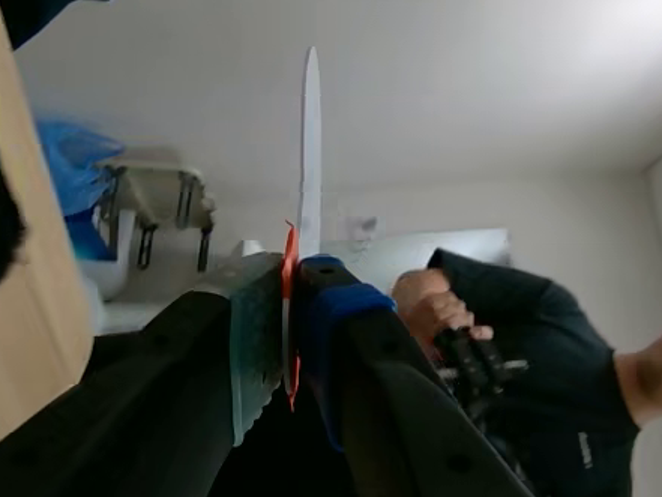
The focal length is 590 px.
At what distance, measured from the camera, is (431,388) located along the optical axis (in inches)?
3.06

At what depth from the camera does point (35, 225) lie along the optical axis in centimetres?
42.5

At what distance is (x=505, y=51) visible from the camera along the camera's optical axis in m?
1.600

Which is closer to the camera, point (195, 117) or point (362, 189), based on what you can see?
point (195, 117)

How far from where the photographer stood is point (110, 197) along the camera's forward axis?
6.340 feet

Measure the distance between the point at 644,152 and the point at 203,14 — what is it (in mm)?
1745

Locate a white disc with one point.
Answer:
(309,129)

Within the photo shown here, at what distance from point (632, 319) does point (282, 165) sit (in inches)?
58.00

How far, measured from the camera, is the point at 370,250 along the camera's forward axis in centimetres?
242.5

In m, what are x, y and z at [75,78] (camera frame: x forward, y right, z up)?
(1.585, -0.680, 0.452)

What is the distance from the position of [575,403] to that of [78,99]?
1.490 m

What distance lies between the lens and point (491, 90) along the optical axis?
5.835ft

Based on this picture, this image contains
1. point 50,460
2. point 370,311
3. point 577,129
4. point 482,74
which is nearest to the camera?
point 50,460

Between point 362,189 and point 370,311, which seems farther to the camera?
point 362,189

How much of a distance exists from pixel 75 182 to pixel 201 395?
1.781m

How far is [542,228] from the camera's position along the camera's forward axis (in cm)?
236.1

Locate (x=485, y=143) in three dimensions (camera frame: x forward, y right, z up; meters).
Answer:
(2.102, 0.555, 0.377)

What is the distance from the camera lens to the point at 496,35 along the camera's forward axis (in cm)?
153.4
